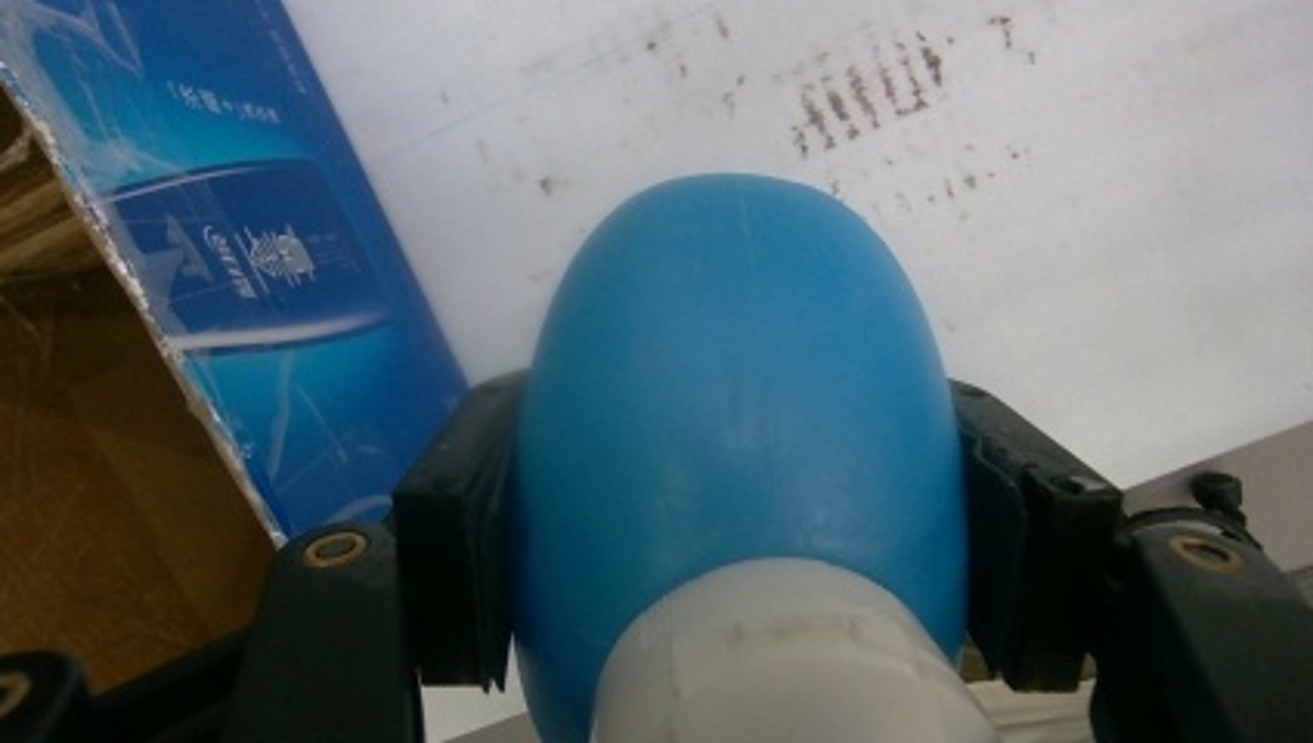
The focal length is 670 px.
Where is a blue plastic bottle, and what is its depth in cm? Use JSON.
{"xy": [735, 425], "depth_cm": 7.5}
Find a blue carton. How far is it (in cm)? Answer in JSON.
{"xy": [165, 91], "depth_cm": 18.6}
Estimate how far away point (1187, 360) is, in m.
0.336
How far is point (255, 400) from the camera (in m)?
0.177
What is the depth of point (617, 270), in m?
0.088
